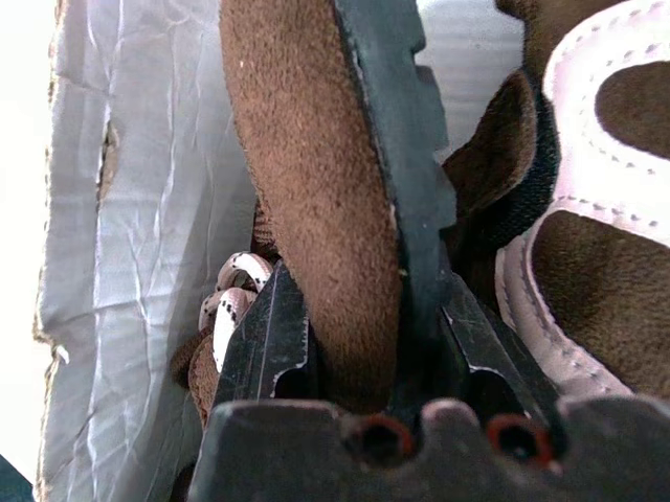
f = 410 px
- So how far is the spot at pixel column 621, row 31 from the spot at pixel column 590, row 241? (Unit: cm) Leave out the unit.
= 4.0
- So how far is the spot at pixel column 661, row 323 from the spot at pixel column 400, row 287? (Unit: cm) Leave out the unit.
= 4.7
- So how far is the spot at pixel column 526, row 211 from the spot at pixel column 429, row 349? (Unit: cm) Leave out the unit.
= 4.5
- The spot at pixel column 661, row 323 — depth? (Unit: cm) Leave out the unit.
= 6.9
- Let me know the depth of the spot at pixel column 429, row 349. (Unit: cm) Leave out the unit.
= 6.9
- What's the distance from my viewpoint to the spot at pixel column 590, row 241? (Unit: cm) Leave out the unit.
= 8.2
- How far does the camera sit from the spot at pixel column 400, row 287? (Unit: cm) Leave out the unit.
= 6.1
